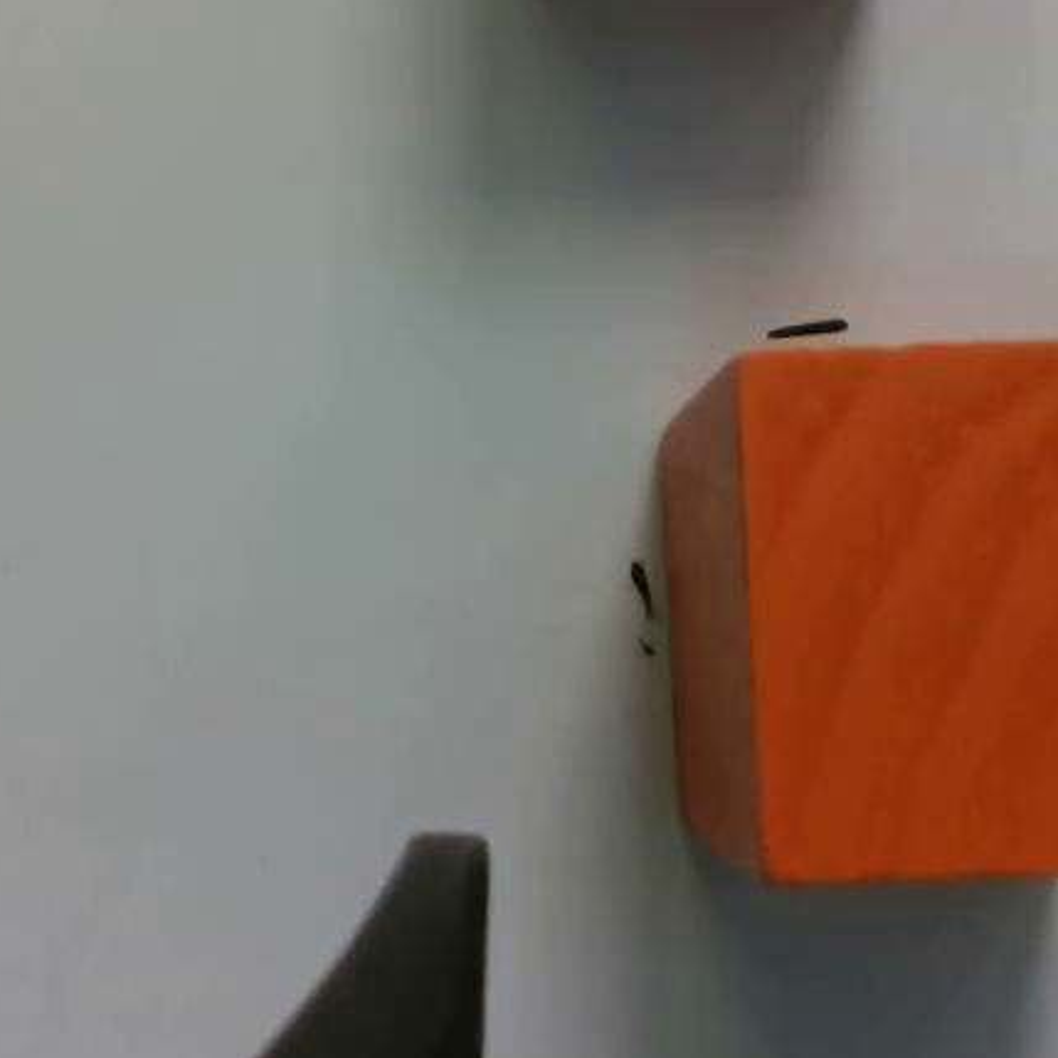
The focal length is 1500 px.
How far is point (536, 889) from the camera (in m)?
0.183
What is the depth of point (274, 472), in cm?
18.4
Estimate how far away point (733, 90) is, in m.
0.192
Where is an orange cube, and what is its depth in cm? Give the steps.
Pixel: (965, 585)
Opposite edges: (953, 345), (984, 875)
Apparent size = √((984 - 953)² + (875 - 345)²) = 531 px
Physical size ≈ 4.7 cm
Depth = focal length × physical size / apparent size = 1500 × 4.7 / 531 = 13.3 cm
